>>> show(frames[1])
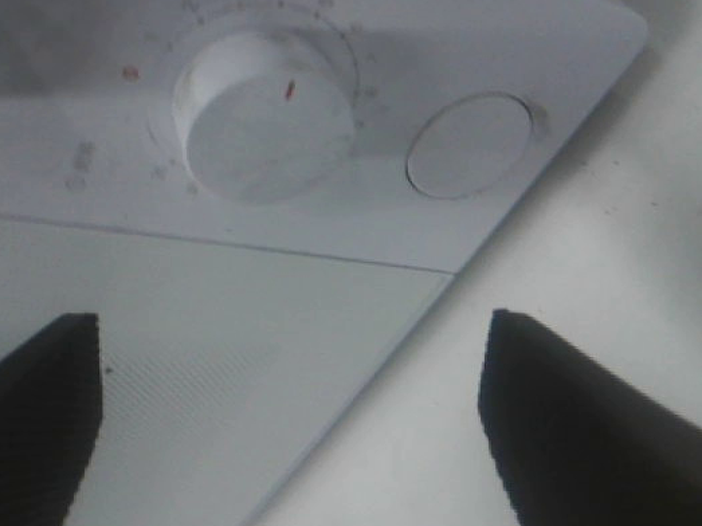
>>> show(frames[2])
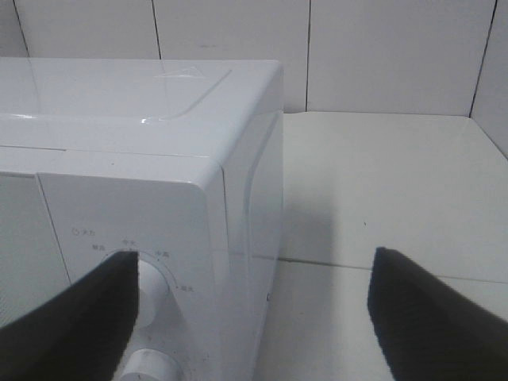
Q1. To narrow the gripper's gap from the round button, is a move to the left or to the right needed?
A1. Left.

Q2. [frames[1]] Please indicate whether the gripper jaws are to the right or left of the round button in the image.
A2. Left.

